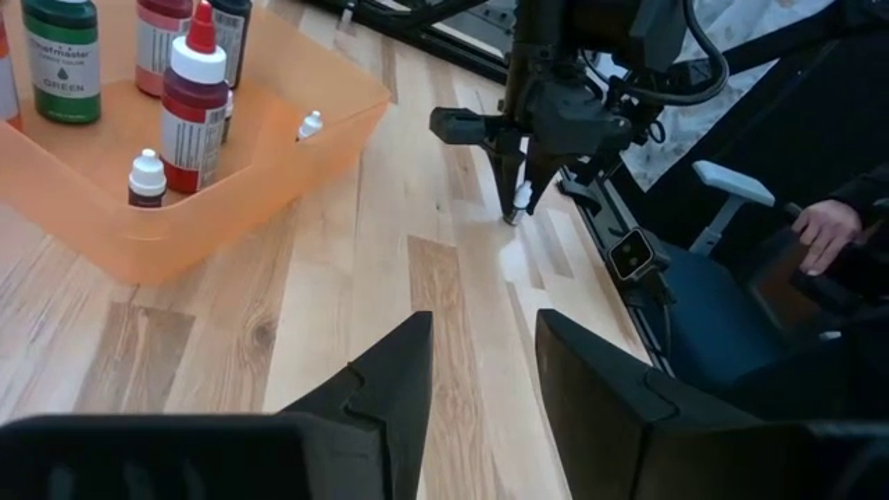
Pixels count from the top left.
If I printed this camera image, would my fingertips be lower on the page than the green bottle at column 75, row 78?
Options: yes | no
yes
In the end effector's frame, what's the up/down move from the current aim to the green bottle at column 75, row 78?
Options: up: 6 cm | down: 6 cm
up: 6 cm
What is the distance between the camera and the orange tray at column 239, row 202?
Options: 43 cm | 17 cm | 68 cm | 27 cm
27 cm
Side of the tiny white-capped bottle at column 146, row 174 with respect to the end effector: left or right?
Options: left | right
left
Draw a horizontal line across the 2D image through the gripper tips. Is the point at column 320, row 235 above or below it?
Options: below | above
above
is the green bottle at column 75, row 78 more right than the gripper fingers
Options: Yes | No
No
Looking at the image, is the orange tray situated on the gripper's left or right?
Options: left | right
left
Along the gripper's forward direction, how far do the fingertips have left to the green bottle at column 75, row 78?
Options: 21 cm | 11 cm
21 cm
